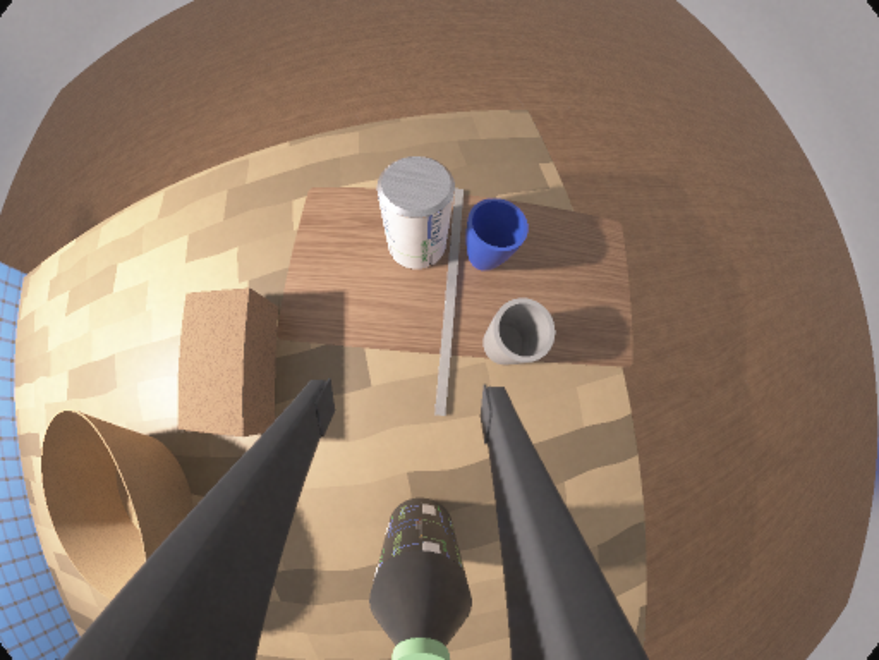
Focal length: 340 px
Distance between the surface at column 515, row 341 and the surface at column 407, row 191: 19.5 centimeters
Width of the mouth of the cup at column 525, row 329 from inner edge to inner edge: 4.8 centimeters
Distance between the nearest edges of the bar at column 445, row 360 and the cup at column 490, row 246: 1.0 centimeters
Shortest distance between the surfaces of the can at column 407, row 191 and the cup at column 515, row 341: 8.9 centimeters
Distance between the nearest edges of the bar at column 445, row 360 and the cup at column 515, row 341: 3.4 centimeters
